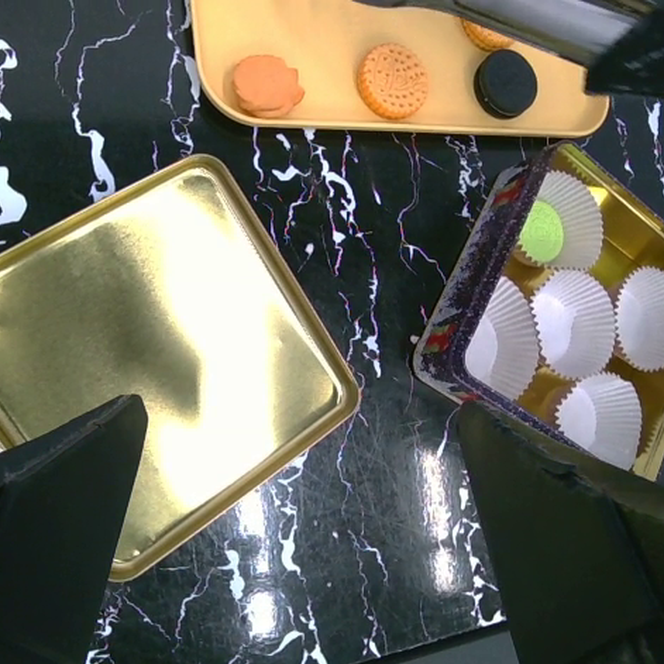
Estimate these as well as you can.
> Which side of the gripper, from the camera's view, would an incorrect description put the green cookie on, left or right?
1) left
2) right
1
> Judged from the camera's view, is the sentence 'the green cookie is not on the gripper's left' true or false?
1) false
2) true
2
